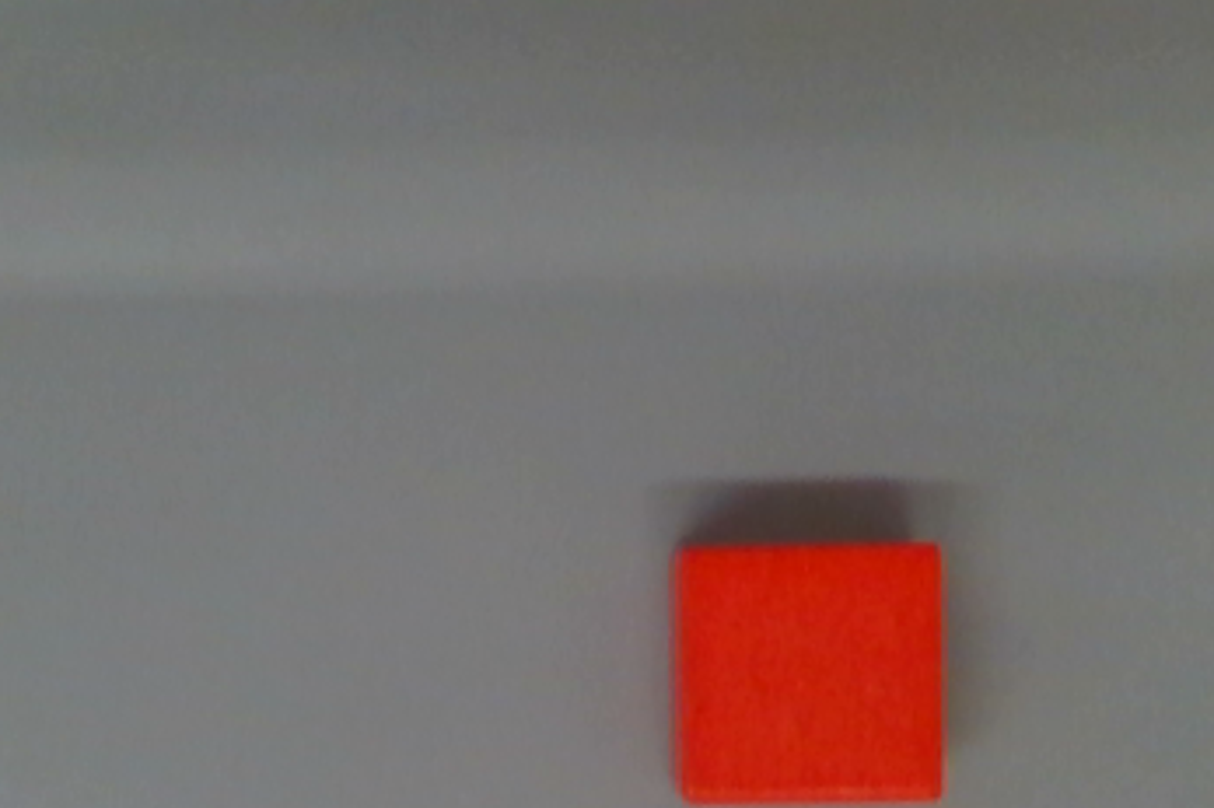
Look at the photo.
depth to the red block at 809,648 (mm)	365
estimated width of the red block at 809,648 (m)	0.05
